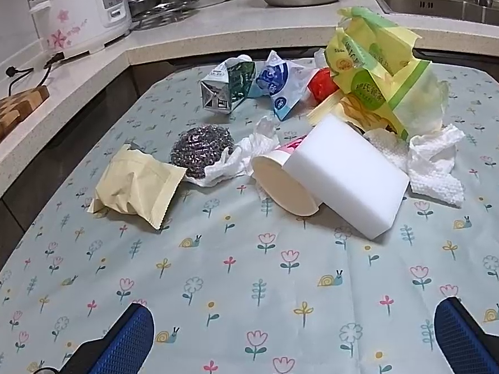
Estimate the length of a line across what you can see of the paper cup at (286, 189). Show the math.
Actual span ≈ 6.3 cm
Edges: (275, 149), (294, 214)
Span in the image = sqrt((294 - 275)^2 + (214 - 149)^2) = 68 px
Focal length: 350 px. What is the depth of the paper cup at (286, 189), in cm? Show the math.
Depth = focal length * actual span / span in the image = 350 * 6.3 / 68 = 32.4 cm
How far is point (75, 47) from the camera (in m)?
0.646
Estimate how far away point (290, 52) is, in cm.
63.1
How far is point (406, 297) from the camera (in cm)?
24.8
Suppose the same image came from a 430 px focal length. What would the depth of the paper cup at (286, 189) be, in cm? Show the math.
Depth = focal length * actual span / span in the image = 430 * 6.3 / 68 = 39.8 cm
